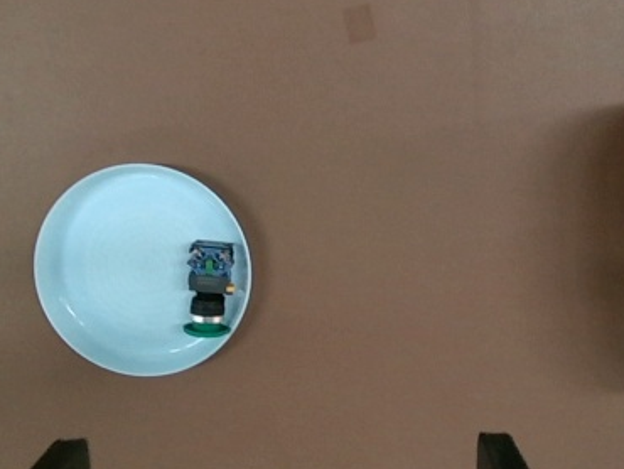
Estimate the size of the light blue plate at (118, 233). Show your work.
Physical size ≈ 18.5 cm
Edge pixels: (34, 269), (250, 269)
Size in the image = 250 - 34 = 216 px
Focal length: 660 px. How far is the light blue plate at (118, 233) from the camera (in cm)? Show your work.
Distance from the camera = focal length * physical size / size in the image = 660 * 18.5 / 216 = 56.5 cm
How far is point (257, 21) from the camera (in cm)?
54.3
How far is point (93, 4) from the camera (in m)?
0.543
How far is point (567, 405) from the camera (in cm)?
58.4
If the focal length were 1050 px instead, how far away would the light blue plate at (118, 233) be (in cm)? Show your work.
Distance from the camera = focal length * physical size / size in the image = 1050 * 18.5 / 216 = 89.9 cm
